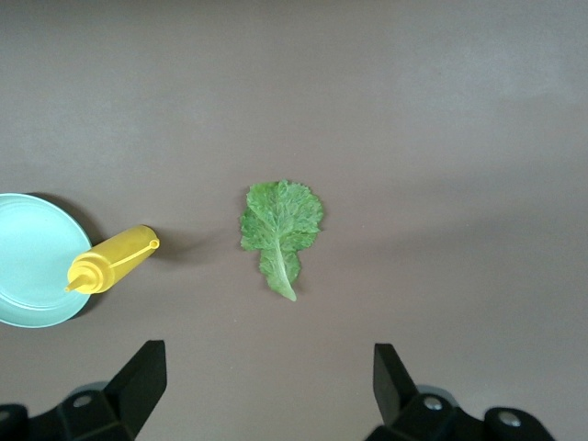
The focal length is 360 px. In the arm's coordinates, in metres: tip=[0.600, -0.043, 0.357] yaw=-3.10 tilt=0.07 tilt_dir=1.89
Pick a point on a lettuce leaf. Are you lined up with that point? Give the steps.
Lettuce leaf: pixel (280, 229)
Going straight down, the gripper lands at: (281, 220)
Offset right in the picture ~ -0.002 m
Offset up in the picture ~ -0.013 m
Picture right, in the arm's axes = (cos(yaw), sin(yaw)) = (cos(-3.10), sin(-3.10)) = (-0.999, -0.042)
Picture up, in the arm's axes = (-sin(yaw), cos(yaw)) = (0.042, -0.999)
Move = offset right * picture right + offset up * picture up = -0.002 * (-0.999, -0.042) + (-0.013) * (0.042, -0.999) = (0.001, 0.013) m
Target = tip + move = (0.600, -0.043) + (0.001, 0.013) = (0.601, -0.030) m
Length of the move = sqrt(0.001**2 + 0.013**2) = 0.013 m
Lined up (within 0.02 m)? 0.013 < 0.02, so yes
